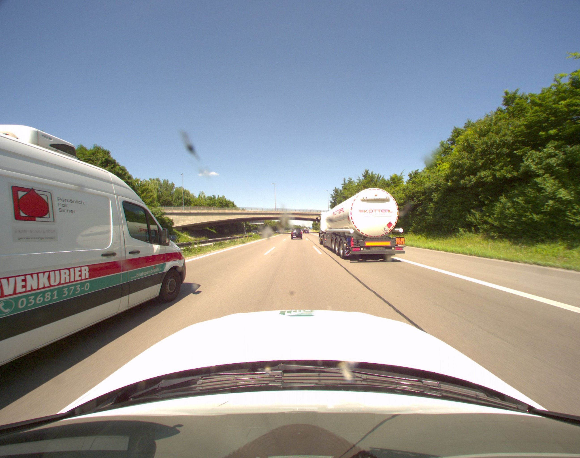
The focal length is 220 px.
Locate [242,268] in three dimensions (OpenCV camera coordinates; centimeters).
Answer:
(-209, 164, 885)

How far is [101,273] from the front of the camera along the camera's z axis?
3.09 meters

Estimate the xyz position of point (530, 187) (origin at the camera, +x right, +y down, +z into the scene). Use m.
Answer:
(13.64, -2.30, 12.53)

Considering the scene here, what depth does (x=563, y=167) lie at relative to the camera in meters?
11.3

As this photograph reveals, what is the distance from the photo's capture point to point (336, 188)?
6854 centimetres

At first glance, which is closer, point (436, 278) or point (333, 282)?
point (333, 282)

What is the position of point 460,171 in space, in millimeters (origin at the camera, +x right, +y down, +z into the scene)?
(12869, -4276, 16821)

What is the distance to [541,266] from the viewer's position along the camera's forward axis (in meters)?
8.44

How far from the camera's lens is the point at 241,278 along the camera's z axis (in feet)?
22.6

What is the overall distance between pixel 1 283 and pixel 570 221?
1863 centimetres

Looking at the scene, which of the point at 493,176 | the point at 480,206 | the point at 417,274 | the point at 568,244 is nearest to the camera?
the point at 417,274

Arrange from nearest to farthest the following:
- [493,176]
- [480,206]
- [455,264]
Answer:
[455,264]
[493,176]
[480,206]

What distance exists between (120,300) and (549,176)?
19.2 meters

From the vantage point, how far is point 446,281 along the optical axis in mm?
6067

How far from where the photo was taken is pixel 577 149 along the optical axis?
41.8 ft

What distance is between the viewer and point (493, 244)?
45.9 feet

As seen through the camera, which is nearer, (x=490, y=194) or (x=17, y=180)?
(x=17, y=180)

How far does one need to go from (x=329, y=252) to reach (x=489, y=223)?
1263 centimetres

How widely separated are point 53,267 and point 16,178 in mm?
996

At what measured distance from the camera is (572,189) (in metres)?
10.8

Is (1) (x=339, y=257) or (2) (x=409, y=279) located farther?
(1) (x=339, y=257)

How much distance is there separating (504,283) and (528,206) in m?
10.3

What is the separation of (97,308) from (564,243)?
18.1 meters
